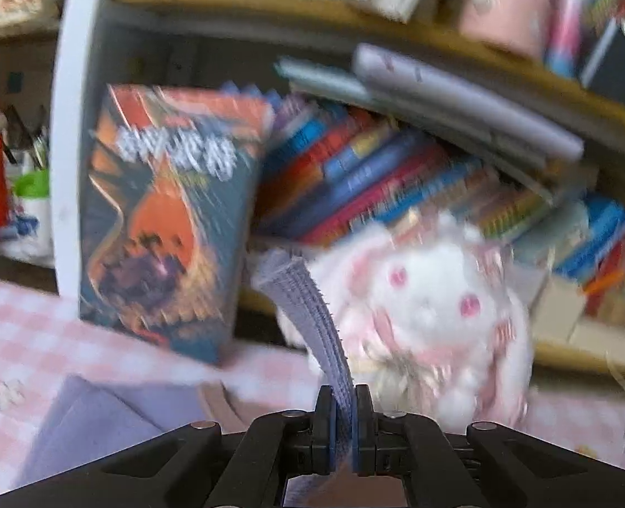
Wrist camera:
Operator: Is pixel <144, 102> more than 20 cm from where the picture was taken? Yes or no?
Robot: Yes
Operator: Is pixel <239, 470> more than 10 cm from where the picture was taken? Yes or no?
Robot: No
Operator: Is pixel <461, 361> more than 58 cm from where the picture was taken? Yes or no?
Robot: No
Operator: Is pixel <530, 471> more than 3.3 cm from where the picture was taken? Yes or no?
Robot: Yes
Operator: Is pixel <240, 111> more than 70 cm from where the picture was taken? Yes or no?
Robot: No
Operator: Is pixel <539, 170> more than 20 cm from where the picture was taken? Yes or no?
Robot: Yes
